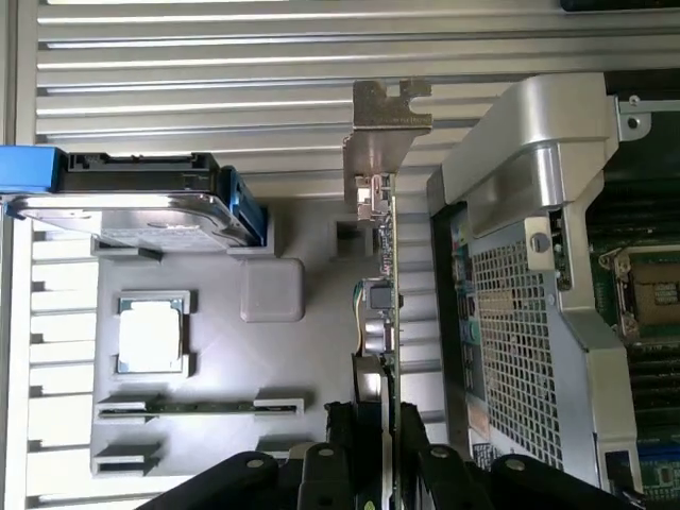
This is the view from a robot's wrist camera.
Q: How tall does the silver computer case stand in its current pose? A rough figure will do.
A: About 17 cm.
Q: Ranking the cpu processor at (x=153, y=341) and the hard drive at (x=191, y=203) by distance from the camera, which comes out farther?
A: The cpu processor.
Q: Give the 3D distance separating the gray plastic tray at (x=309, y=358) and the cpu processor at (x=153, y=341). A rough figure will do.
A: About 12 cm.
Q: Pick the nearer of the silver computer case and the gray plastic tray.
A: The silver computer case.
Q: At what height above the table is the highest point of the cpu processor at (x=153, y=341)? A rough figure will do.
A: About 2 cm.
